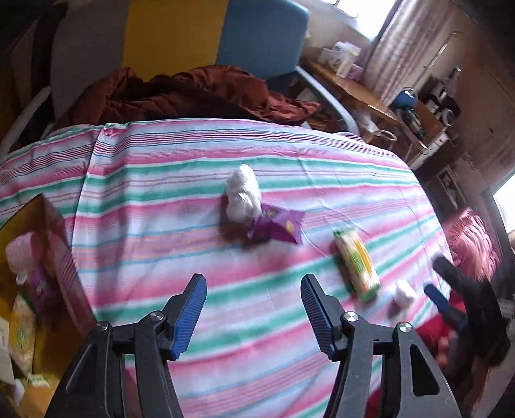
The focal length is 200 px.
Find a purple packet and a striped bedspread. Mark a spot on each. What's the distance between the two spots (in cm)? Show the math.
Purple packet: at (276, 222), depth ≈ 22.5 cm
Striped bedspread: at (136, 192), depth ≈ 21.8 cm
Difference across the image ≈ 17.8 cm
Depth difference = 22.5 - 21.8 = 0.7 cm
Distance = √(difference across the image² + depth difference²) = √(17.8² + 0.7²) = 17.8 cm
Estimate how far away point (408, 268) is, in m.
0.305
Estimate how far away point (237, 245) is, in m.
0.231
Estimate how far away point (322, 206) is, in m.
0.302
